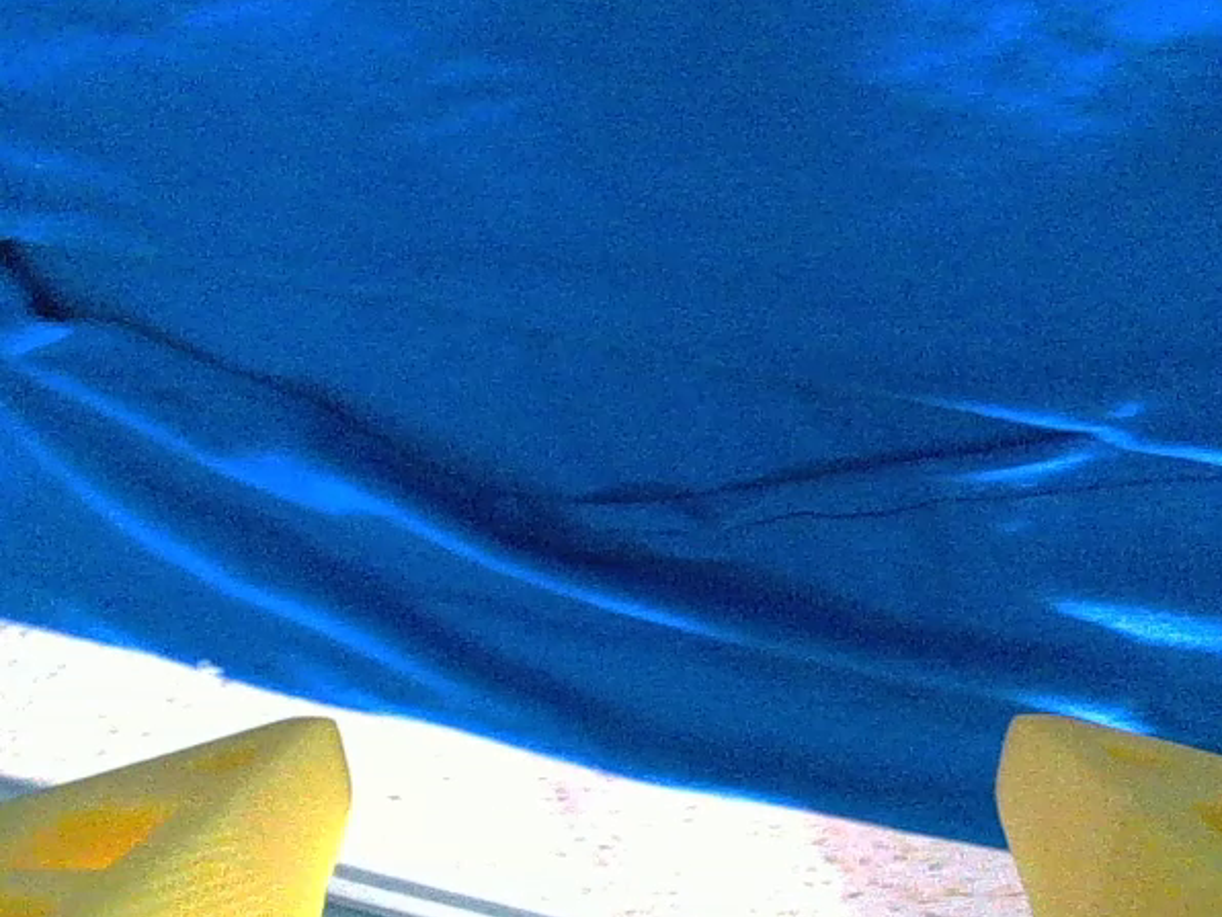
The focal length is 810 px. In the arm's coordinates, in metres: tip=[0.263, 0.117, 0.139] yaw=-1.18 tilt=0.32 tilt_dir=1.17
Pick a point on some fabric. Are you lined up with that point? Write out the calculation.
Fabric: at (753, 378)
Going straight down, the gripper lands at: (776, 477)
Error right in the image: about -0.006 m
Error up in the image: about 0.026 m
Image right, in the arm's axes = (cos(yaw), sin(yaw)) = (cos(-1.18), sin(-1.18)) = (0.381, -0.925)
Image up, in the arm's axes = (-sin(yaw), cos(yaw)) = (0.925, 0.381)
Move = error right * image right + error up * image up = -0.006 * (0.381, -0.925) + 0.026 * (0.925, 0.381) = (0.022, 0.015) m
Target = tip + move = (0.263, 0.117) + (0.022, 0.015) = (0.285, 0.132) m
Length of the move = sqrt(0.022^2 + 0.015^2) = 0.027 m
Lined up (within 0.02 m)? 0.027 >= 0.02, so no
